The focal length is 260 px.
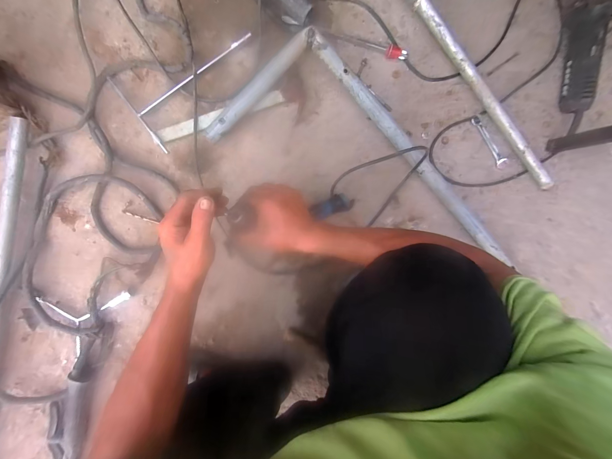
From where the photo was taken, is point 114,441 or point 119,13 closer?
point 114,441

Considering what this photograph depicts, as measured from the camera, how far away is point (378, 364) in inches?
15.05

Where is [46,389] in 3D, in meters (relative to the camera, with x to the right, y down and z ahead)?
(-0.604, 0.372, 0.608)

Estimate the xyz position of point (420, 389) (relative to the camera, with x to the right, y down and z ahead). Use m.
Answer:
(0.148, 0.206, 0.337)

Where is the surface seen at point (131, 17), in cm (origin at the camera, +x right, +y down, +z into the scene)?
(-34.7, -42.3, 52.1)

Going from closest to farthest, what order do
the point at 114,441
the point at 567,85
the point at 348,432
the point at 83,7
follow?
1. the point at 348,432
2. the point at 114,441
3. the point at 83,7
4. the point at 567,85

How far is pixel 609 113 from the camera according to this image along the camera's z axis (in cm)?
63.4

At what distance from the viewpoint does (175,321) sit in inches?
13.79

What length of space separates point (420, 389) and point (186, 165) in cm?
58.2

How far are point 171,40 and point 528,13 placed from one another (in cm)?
79.9

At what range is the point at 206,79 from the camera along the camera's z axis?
0.547 m

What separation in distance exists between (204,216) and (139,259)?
360 mm

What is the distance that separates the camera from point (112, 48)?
1.746ft

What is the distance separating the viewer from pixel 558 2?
0.598 meters

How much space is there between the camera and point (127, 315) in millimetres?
601

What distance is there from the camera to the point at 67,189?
1.799 feet

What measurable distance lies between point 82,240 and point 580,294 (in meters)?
1.251

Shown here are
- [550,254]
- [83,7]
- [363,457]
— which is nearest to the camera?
[363,457]

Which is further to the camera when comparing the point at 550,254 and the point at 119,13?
the point at 550,254

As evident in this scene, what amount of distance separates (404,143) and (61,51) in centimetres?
72.4

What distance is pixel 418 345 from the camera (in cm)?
34.3

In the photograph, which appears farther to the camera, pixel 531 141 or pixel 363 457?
pixel 531 141

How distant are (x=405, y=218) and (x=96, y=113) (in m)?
0.704
